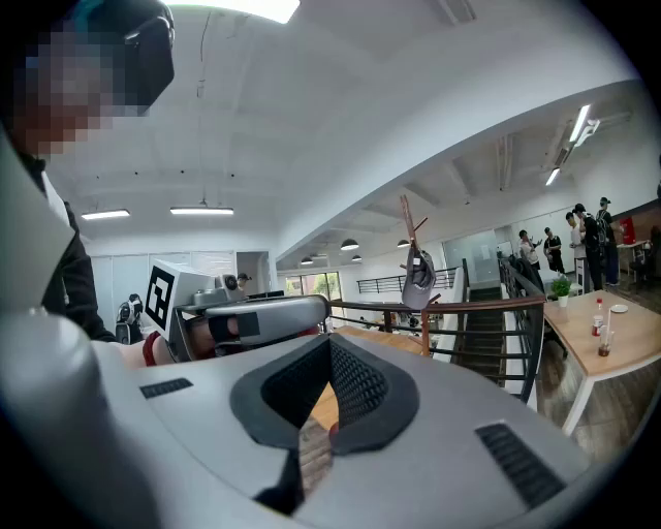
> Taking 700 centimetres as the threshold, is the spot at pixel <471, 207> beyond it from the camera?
no
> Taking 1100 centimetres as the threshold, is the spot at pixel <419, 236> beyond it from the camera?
no
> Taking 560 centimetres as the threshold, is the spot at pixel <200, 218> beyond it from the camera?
no
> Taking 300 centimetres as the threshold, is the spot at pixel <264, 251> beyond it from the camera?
yes
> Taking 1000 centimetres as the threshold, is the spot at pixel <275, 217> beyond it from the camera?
no
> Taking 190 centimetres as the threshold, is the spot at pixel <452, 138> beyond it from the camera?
no
